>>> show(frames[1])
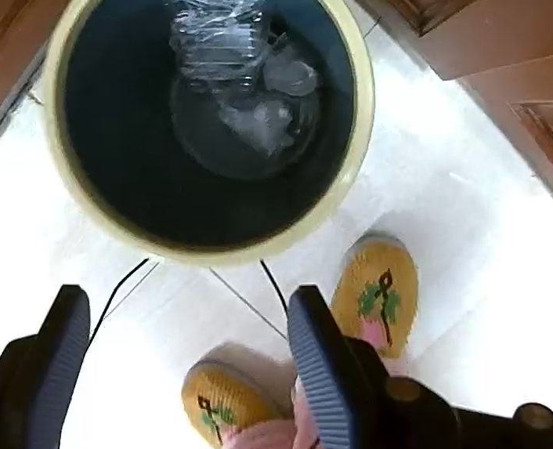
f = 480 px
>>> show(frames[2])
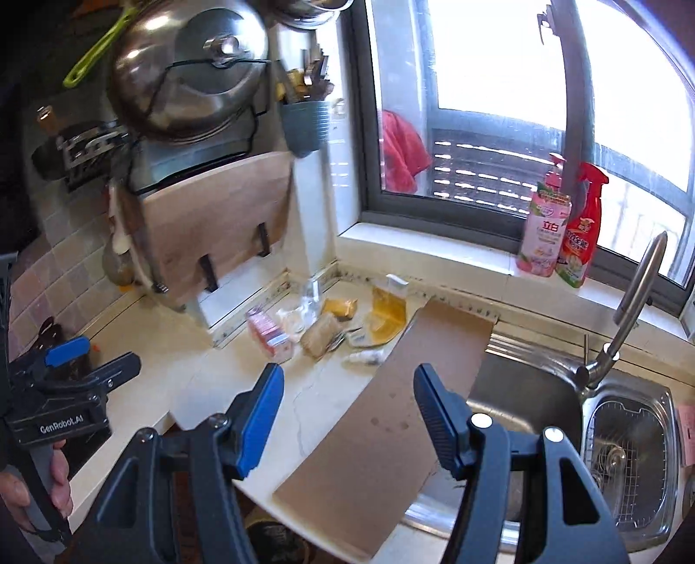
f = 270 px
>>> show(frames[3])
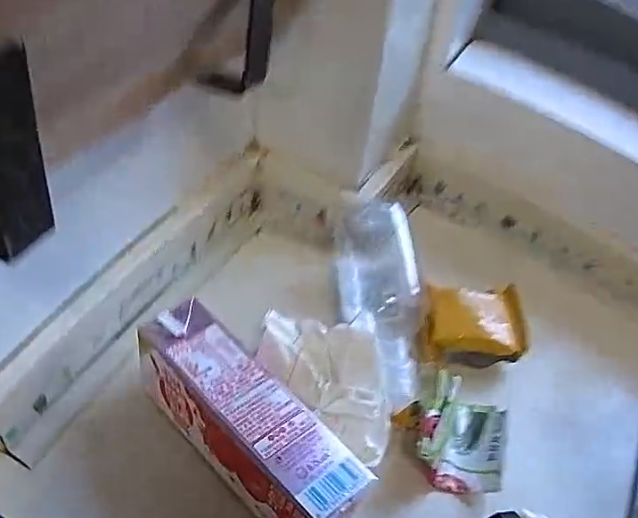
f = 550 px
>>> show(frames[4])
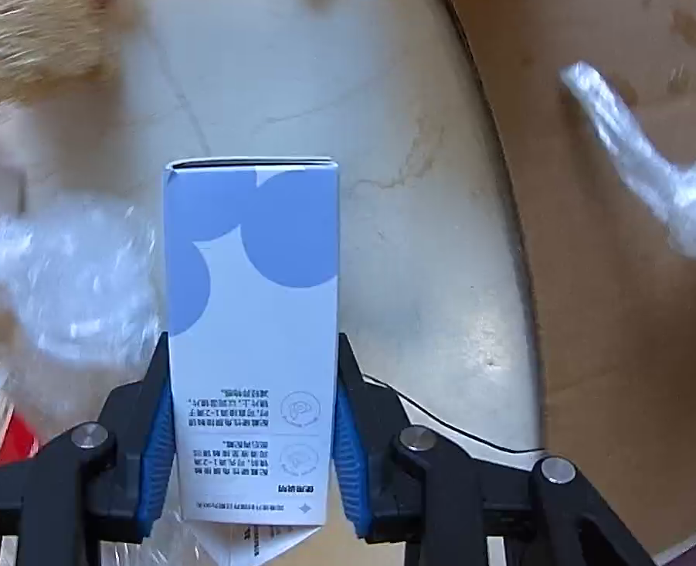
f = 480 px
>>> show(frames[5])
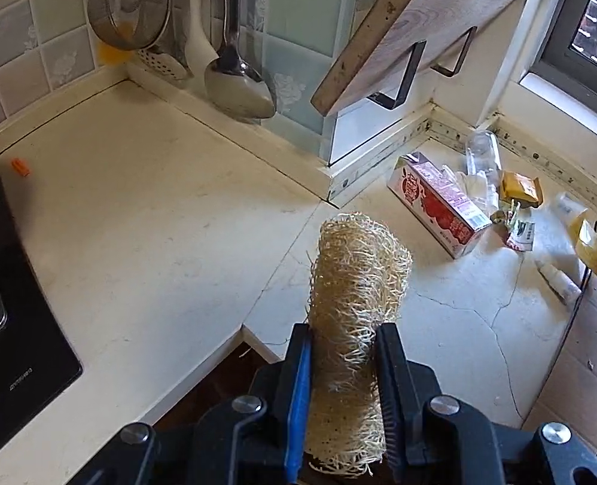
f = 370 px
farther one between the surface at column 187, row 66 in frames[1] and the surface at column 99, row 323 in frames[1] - The surface at column 99, row 323 in frames[1].
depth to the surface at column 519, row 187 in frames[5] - 46 cm.
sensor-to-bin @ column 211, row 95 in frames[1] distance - 53 cm.
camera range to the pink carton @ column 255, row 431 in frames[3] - 23 cm.
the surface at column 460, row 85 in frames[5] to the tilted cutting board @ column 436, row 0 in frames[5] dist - 33 cm.
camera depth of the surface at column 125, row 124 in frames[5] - 54 cm.
